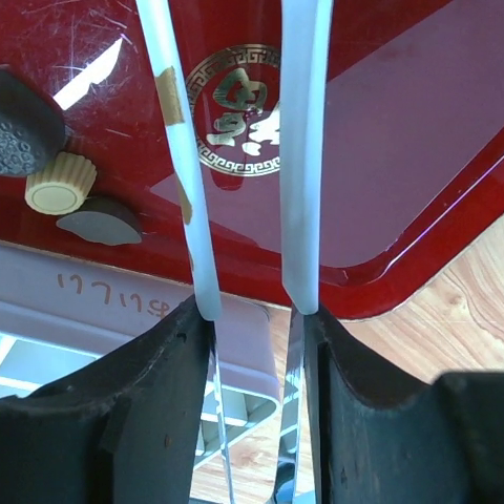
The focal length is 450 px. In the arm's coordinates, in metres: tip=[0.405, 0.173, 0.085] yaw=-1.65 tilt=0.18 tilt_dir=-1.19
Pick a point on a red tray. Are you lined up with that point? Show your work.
Red tray: pixel (477, 83)
Where the gripper would land: (236, 186)
Error right in the image ~ 0.097 m
Error up in the image ~ 0.039 m
Image right, in the arm's axes = (cos(yaw), sin(yaw)) = (cos(-1.65), sin(-1.65)) = (-0.079, -0.997)
Image up, in the arm's axes = (-sin(yaw), cos(yaw)) = (0.997, -0.079)
Move = error right * image right + error up * image up = 0.097 * (-0.079, -0.997) + 0.039 * (0.997, -0.079) = (0.031, -0.100) m
Target = tip + move = (0.405, 0.173) + (0.031, -0.100) = (0.436, 0.073) m
Length of the move = sqrt(0.031**2 + (-0.100)**2) = 0.105 m
Lined up (within 0.02 m)? 0.105 >= 0.02, so no
